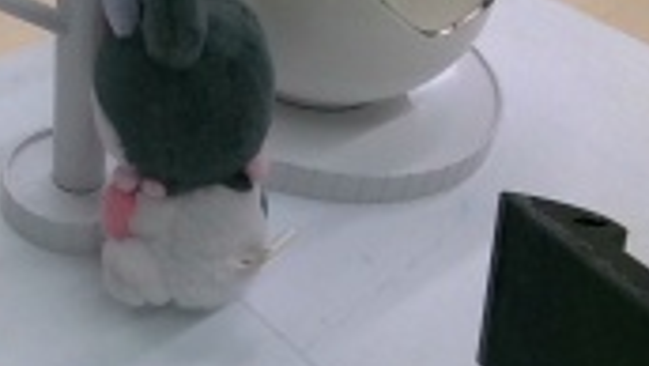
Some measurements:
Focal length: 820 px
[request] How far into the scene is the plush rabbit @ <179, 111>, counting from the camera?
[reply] 0.234 meters or so.
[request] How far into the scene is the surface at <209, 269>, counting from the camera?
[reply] 0.259 meters or so.
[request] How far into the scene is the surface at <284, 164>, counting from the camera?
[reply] 0.332 meters or so.
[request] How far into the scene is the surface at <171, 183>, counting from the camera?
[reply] 0.252 meters or so.
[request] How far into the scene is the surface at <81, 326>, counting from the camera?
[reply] 0.265 meters or so.
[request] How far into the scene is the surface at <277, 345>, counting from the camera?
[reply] 0.281 meters or so.
